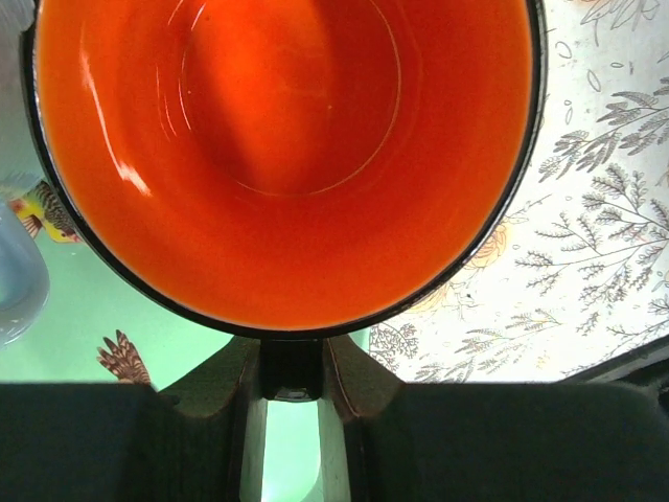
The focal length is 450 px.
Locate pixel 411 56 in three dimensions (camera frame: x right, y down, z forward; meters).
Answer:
(0.021, -0.054, 0.127)

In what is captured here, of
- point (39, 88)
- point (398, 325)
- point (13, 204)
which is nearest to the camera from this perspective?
point (39, 88)

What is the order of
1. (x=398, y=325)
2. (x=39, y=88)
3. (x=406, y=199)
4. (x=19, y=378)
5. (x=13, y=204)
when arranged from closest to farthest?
(x=39, y=88), (x=406, y=199), (x=13, y=204), (x=19, y=378), (x=398, y=325)

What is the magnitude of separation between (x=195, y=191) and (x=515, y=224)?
0.188 m

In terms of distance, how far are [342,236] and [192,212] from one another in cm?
3.8

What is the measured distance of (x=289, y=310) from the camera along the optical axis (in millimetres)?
91

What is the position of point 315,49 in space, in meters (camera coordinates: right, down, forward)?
(-0.006, -0.062, 0.138)

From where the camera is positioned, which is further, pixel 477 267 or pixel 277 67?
pixel 477 267

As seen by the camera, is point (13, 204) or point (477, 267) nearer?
point (13, 204)

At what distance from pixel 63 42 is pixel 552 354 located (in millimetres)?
295

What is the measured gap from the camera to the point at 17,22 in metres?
0.111

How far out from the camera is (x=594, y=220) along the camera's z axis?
0.259m

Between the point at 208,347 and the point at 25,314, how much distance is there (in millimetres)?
92

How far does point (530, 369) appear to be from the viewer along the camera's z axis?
0.285 m

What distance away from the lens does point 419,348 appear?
255 millimetres

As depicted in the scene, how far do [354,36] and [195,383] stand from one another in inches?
4.24

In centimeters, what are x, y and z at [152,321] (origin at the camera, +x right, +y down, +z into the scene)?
(-8.4, 3.2, 20.0)

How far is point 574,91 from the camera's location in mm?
229

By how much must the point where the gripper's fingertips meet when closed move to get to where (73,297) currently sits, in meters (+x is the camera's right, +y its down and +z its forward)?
(-0.100, 0.000, 0.038)

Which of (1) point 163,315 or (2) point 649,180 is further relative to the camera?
(2) point 649,180

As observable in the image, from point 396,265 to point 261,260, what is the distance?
3.0cm

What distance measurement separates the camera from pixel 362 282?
9.9 cm

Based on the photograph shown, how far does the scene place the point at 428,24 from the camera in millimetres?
116

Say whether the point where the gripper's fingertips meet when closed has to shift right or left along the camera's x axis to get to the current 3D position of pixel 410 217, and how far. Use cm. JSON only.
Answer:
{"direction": "right", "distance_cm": 3.1}

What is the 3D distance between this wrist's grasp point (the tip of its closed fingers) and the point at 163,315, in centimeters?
8.5

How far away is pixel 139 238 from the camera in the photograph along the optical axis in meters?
0.085

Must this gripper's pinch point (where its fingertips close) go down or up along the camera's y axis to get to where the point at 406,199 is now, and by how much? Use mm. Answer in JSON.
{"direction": "up", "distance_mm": 34}
